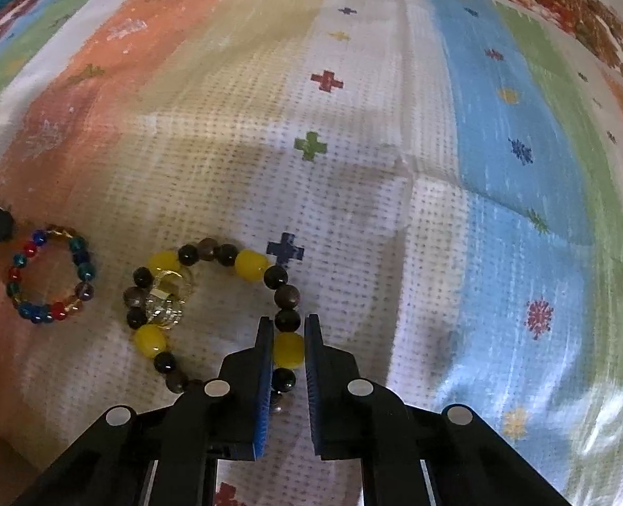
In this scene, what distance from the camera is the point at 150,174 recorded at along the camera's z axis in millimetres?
149

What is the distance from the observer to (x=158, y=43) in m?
0.189

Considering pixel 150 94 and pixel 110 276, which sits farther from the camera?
pixel 150 94

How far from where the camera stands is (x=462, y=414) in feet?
0.206

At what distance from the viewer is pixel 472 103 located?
18.8 cm

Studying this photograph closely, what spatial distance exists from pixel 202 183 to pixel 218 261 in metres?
0.043

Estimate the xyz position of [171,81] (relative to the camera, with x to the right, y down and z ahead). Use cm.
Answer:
(-9.0, -11.2, 17.3)

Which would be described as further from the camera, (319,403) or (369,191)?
(369,191)

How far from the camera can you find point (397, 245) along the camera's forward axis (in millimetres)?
143

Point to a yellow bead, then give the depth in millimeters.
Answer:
[289, 349], 115 millimeters

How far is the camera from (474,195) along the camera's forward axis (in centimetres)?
15.5

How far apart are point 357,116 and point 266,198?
73mm

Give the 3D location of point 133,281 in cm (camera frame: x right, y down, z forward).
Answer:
(-8.1, 1.3, 13.0)

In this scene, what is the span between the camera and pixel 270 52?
0.608ft

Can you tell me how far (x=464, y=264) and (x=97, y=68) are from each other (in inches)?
11.22

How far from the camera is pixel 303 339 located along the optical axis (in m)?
0.120

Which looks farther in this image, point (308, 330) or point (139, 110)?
point (139, 110)
